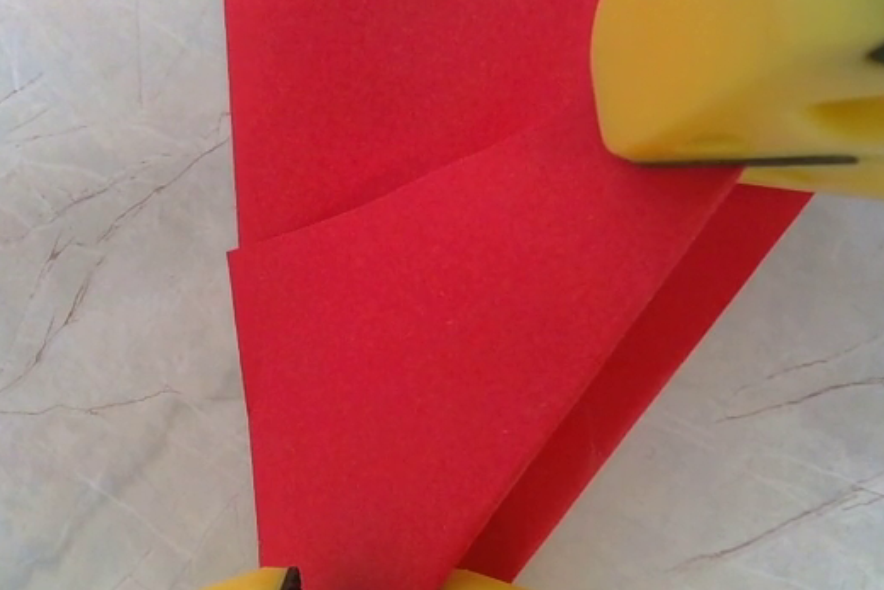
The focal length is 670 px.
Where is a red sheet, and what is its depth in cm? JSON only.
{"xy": [470, 293], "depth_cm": 10.0}
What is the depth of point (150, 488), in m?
0.112
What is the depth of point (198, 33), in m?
0.119
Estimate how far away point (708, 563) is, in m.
0.098
